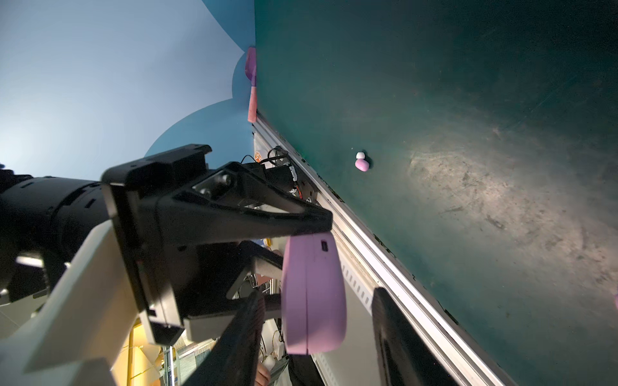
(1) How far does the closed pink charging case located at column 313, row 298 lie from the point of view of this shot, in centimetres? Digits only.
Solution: 9
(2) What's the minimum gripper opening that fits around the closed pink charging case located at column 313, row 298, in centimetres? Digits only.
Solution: 3
